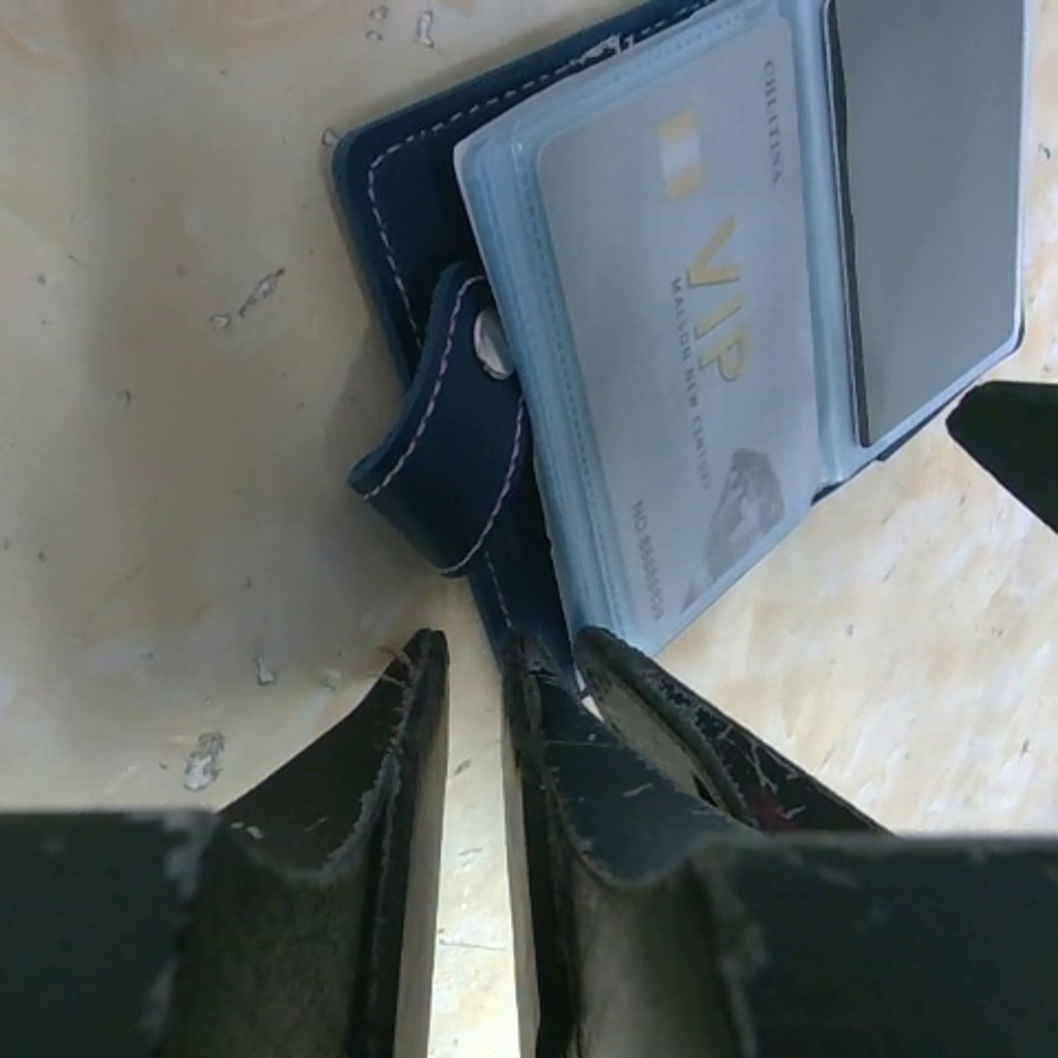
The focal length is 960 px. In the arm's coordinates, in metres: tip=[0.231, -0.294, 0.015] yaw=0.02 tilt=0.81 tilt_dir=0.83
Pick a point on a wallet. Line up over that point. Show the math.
Wallet: at (884, 318)
Going straight down, the gripper lands at: (444, 637)
Gap right in the image: about 0.092 m
Gap up in the image: about 0.047 m
Image right, in the arm's axes = (cos(yaw), sin(yaw)) = (cos(0.02), sin(0.02)) = (1.000, 0.020)
Image up, in the arm's axes = (-sin(yaw), cos(yaw)) = (-0.020, 1.000)
Move = gap right * image right + gap up * image up = 0.092 * (1.000, 0.020) + 0.047 * (-0.020, 1.000) = (0.091, 0.049) m
Target = tip + move = (0.231, -0.294) + (0.091, 0.049) = (0.322, -0.245) m
Length of the move = sqrt(0.091^2 + 0.049^2) = 0.103 m
Lined up already (within 0.02 m)? 0.103 >= 0.02, so no
